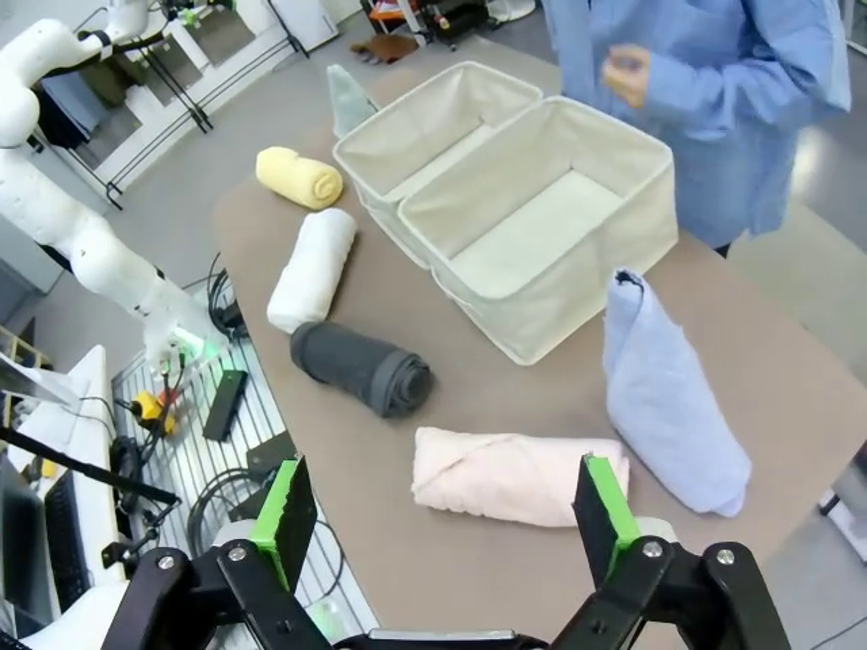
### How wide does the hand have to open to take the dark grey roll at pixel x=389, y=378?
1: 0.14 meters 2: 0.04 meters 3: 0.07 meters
3

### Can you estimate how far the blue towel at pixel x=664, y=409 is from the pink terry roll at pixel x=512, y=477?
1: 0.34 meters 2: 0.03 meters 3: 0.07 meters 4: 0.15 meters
4

